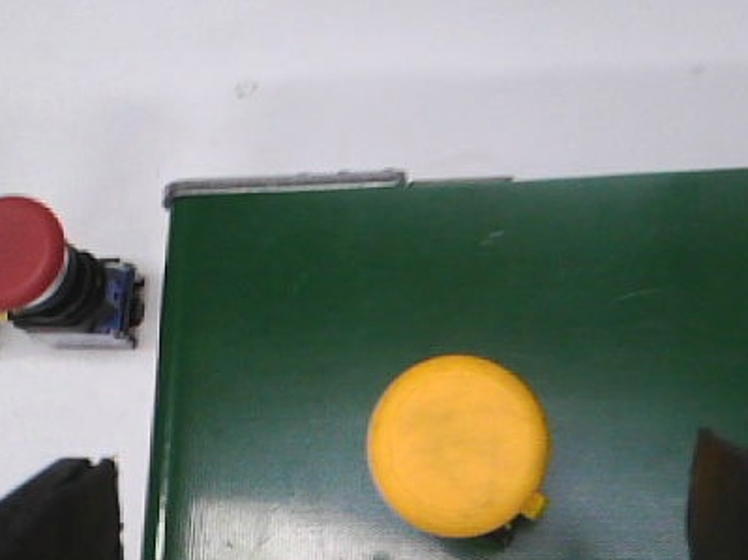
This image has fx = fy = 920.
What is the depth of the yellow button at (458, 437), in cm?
21.0
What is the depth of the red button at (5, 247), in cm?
30.4
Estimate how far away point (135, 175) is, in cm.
38.1
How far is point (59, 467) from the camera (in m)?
0.101
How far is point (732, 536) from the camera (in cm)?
10.2
